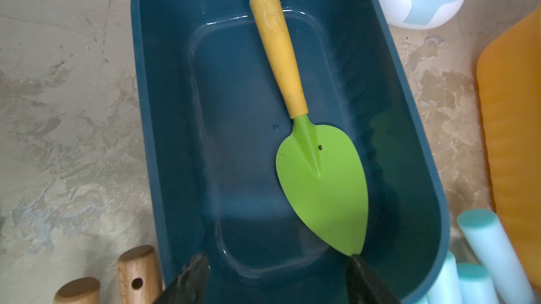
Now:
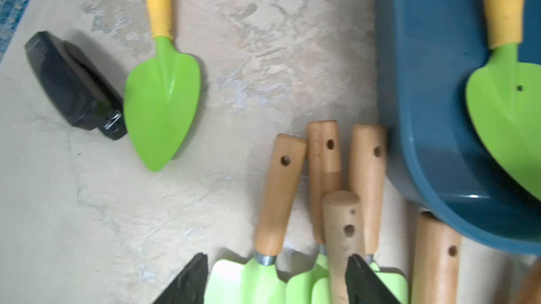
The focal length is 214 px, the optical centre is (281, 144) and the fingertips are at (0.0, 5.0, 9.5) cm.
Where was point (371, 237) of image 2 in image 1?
out of view
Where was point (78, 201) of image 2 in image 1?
out of view
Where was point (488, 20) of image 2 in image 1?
[283, 97]
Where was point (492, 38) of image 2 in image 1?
[289, 110]
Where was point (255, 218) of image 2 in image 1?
out of view
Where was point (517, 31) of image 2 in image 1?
[301, 105]
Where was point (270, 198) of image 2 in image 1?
out of view
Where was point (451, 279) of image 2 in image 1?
out of view
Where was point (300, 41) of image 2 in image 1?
[111, 154]
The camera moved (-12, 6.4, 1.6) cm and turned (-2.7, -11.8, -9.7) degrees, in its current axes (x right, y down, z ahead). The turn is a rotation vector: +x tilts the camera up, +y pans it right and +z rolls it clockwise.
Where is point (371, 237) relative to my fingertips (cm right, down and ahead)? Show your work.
Same point in image 1: out of view, so can't triangulate
Depth: about 14.0 cm
Right of the camera: about 5.9 cm
Down from the camera: about 5.7 cm
Offset = (right, down, depth) - fingertips = (5.9, 5.7, 14.0) - (0.0, 5.0, 9.5) = (5.9, 0.7, 4.5) cm
Between the fingers? no
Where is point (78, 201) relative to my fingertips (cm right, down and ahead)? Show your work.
Same point in image 1: out of view, so can't triangulate
Depth: about 18.8 cm
Right of the camera: about -17.9 cm
Down from the camera: about 4.8 cm
Offset = (right, down, depth) - fingertips = (-17.9, 4.8, 18.8) - (0.0, 5.0, 9.5) = (-17.9, -0.2, 9.3) cm
Between the fingers? no
